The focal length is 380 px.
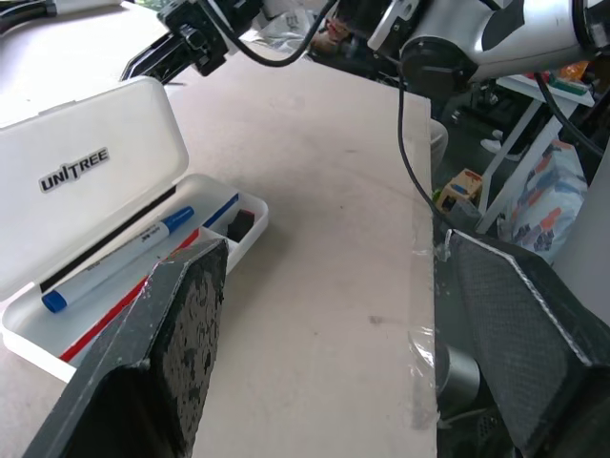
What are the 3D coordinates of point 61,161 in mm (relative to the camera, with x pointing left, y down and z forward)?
(156, -44, 235)

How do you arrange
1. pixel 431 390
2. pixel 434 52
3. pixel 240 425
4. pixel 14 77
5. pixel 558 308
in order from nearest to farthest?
pixel 558 308, pixel 240 425, pixel 431 390, pixel 434 52, pixel 14 77

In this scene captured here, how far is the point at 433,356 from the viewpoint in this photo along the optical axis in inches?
10.32

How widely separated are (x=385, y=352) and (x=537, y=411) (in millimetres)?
197

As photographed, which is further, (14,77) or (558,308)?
(14,77)

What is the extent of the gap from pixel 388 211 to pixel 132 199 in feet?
0.787

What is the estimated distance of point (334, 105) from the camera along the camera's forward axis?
1.824ft

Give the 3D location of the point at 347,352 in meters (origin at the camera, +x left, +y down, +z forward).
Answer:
(-0.028, 0.081, 0.249)

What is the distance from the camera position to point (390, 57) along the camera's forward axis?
1.027 feet

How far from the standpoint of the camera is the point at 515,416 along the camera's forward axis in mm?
72

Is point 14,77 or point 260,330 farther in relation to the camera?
point 14,77

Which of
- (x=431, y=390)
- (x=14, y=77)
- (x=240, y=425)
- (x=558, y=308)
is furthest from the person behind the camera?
(x=14, y=77)

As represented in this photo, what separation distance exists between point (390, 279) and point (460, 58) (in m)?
0.183

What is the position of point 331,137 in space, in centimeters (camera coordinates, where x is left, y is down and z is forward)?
(-3.3, -11.9, 47.8)

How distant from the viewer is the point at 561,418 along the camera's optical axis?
0.200ft

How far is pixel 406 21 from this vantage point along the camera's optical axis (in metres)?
0.291

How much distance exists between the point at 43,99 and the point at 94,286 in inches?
10.33

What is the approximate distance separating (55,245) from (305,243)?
180 mm

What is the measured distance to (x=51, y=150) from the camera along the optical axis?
230 millimetres

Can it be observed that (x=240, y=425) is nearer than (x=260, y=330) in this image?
Yes

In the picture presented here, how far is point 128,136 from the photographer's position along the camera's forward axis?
28.2 cm

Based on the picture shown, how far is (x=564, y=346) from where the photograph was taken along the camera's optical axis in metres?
0.059
